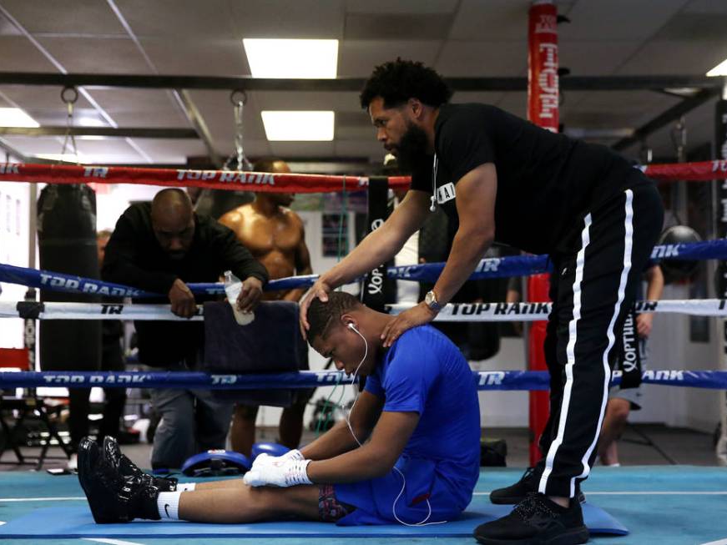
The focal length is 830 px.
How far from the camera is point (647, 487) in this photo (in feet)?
9.77

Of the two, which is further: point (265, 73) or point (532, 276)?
point (265, 73)

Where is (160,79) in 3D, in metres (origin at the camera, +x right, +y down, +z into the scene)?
(-0.98, -0.93, 3.97)

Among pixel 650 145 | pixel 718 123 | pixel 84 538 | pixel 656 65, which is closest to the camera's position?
pixel 84 538

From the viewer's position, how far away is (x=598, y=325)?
213 centimetres

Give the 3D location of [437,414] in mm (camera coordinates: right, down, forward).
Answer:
(197, 376, 2196)

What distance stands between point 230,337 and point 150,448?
4.70 metres

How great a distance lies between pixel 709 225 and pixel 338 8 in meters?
5.21

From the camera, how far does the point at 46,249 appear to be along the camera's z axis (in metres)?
4.48

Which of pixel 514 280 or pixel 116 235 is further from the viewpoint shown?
pixel 514 280

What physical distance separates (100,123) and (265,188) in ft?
20.0

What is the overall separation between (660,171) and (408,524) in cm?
200

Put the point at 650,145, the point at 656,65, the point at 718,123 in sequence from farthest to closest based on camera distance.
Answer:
the point at 650,145, the point at 656,65, the point at 718,123

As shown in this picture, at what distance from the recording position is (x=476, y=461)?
222 centimetres

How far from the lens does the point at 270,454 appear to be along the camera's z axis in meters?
2.94

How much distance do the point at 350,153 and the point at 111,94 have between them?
10.6ft

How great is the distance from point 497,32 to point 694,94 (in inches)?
73.8

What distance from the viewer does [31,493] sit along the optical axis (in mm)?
2852

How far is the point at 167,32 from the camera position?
630cm

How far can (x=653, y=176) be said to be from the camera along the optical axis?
3503mm

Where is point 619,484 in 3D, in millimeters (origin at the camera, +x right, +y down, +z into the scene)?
(939, 777, 3046)

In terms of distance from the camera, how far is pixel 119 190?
37.2 ft

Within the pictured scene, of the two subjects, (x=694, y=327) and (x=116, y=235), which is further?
(x=694, y=327)
